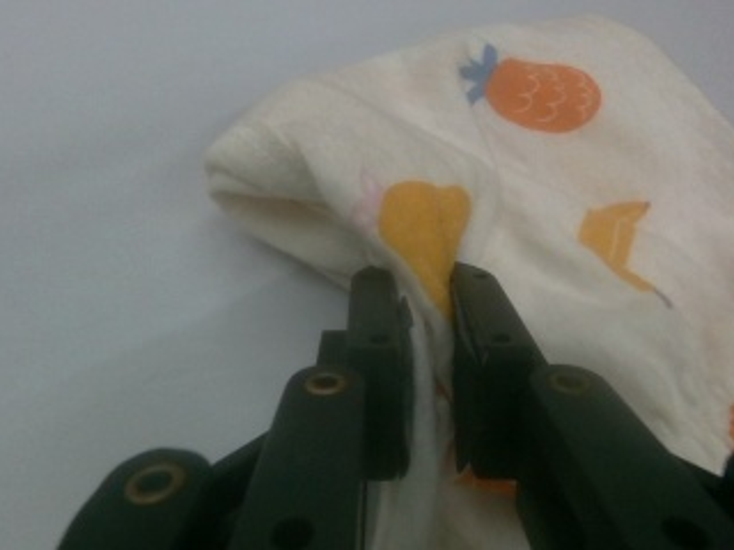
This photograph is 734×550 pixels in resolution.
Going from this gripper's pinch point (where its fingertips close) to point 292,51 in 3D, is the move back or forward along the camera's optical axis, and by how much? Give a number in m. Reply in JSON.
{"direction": "forward", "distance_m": 0.035}

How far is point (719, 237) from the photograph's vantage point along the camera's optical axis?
0.326 feet

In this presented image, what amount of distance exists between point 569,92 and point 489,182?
4.5 cm

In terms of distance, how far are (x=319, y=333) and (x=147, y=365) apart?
0.036m

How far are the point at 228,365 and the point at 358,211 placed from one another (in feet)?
0.146

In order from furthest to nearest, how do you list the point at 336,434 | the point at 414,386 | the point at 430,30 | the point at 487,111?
the point at 430,30 → the point at 487,111 → the point at 414,386 → the point at 336,434

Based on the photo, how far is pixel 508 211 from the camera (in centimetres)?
9.8

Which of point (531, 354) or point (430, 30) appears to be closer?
point (531, 354)

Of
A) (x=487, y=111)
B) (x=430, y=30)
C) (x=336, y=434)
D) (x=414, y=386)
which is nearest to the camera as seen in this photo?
(x=336, y=434)

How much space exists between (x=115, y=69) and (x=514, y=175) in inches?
4.28

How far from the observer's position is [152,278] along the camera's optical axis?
110 mm

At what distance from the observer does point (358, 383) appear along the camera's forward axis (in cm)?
7.0

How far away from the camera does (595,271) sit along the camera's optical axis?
0.303 ft

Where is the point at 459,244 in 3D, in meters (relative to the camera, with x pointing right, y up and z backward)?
(0.017, 0.006, -0.093)

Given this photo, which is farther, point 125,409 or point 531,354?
point 125,409

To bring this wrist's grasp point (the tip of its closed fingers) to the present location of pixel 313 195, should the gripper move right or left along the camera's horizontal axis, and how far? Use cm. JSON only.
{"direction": "left", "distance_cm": 2.1}

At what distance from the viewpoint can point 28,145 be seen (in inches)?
4.71

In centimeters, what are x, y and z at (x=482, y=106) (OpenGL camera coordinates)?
(2.6, 3.8, -11.1)

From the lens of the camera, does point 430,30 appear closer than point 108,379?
No

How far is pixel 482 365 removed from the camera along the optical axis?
0.072 metres

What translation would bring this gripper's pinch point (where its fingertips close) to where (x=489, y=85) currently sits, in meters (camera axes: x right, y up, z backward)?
(0.018, 0.051, -0.001)

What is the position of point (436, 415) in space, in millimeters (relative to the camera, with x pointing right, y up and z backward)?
(12, -24, -85)

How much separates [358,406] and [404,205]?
0.039 metres

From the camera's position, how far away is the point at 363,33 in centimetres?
15.8

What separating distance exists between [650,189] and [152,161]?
11.5 cm

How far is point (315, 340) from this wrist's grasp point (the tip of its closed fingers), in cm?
2.3

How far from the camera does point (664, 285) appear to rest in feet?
0.303
